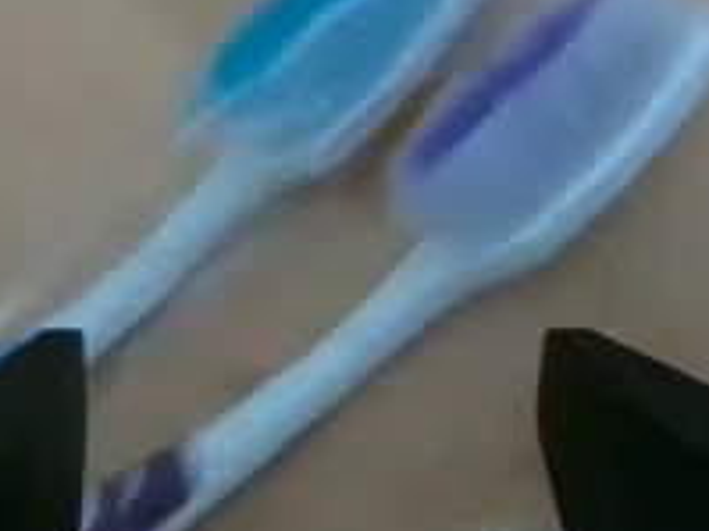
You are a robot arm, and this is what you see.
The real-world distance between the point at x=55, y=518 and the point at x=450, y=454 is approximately 4.3 cm.
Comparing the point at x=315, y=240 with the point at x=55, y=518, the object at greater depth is the point at x=315, y=240.
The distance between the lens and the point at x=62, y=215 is 13.0 cm.
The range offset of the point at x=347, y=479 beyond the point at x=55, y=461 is 3.1 cm.
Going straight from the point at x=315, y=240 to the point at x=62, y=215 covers 3.0 cm.
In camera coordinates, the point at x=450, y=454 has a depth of 11.9 cm.
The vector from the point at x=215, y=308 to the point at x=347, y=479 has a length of 2.3 cm.
